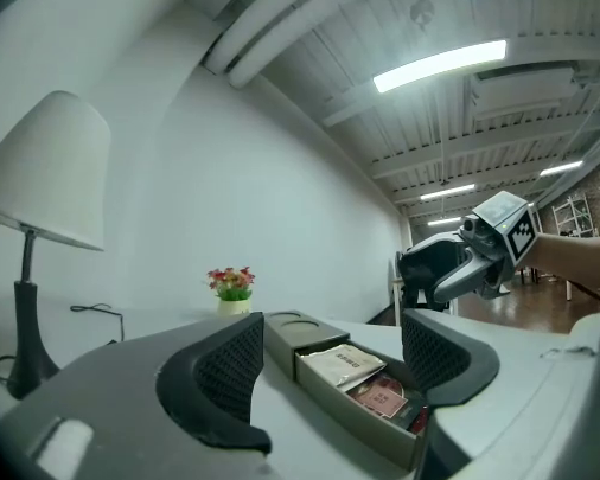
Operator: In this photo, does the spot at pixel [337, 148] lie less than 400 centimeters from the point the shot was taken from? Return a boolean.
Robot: true
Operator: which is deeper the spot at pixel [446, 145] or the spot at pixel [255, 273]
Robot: spot at pixel [446, 145]
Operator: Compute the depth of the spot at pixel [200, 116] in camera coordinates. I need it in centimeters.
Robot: 102
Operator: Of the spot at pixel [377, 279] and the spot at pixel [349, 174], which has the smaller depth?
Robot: spot at pixel [349, 174]
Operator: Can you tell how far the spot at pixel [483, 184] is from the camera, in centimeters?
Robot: 280
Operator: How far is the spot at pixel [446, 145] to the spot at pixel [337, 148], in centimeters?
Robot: 190
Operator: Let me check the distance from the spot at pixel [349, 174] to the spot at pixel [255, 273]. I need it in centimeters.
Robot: 209
